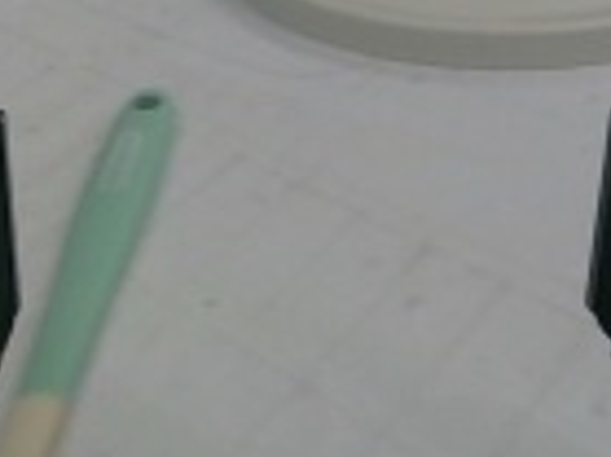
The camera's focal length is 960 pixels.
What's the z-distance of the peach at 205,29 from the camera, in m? I can't answer that: there isn't a peach in the photo.
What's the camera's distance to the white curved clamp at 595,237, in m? This photo doesn't show any white curved clamp.
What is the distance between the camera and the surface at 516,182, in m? Depth: 0.241 meters.
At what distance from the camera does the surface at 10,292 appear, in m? It's roughly 0.106 meters from the lens.
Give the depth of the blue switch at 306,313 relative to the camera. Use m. I don't see a blue switch.
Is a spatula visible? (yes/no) yes
